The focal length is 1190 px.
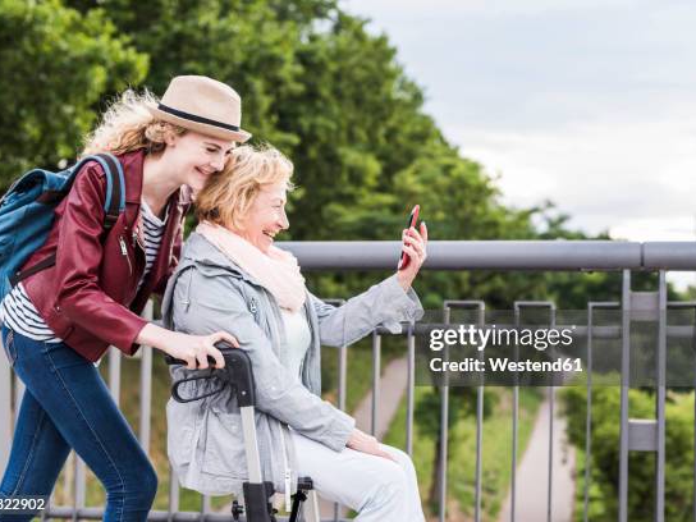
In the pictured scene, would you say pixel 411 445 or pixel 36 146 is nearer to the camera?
pixel 411 445

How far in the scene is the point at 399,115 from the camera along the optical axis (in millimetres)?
35943

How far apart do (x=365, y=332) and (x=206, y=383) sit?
63cm

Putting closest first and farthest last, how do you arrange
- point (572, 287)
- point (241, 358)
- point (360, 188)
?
point (241, 358)
point (572, 287)
point (360, 188)

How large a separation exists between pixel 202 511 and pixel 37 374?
45.1 inches

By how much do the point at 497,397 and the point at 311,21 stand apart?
1794 cm

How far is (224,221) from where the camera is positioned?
3518mm

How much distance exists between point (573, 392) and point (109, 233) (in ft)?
46.8

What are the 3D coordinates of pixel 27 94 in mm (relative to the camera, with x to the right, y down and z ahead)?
(-4711, -2454, 17407)

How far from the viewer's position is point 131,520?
3.40m

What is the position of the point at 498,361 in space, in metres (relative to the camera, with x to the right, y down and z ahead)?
(0.51, 0.34, 4.05)

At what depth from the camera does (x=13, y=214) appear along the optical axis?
333 cm

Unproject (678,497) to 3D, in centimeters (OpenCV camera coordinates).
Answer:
(687, 490, 2463)

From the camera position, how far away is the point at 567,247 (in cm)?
398

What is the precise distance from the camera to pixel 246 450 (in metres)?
3.17

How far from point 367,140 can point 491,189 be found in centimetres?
434

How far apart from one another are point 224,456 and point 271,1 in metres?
28.7

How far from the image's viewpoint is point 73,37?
58.0ft

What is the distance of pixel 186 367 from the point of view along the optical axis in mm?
3286

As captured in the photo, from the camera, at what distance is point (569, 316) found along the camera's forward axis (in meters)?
4.05

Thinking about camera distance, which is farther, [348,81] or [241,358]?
[348,81]

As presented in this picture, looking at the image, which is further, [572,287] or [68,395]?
[572,287]

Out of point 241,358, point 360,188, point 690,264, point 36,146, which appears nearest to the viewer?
point 241,358
